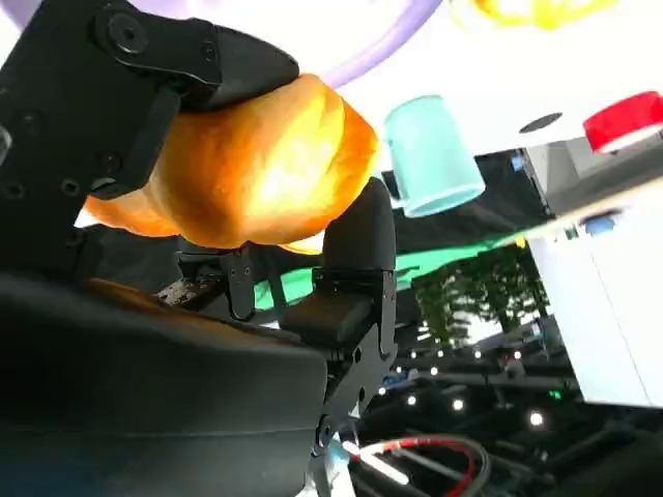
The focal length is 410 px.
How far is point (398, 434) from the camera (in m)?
4.726
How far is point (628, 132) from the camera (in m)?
0.537
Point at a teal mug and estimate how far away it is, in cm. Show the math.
Location: (430, 155)
Edge pixels: (405, 101), (448, 209)
Apparent span = √((448 − 405)² + (209 − 101)²) = 116 px
Real span ≈ 11.0 cm
Distance from the camera = focal length × real span / apparent span = 410 × 11.0 / 116 = 38.9 cm
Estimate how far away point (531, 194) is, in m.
1.034
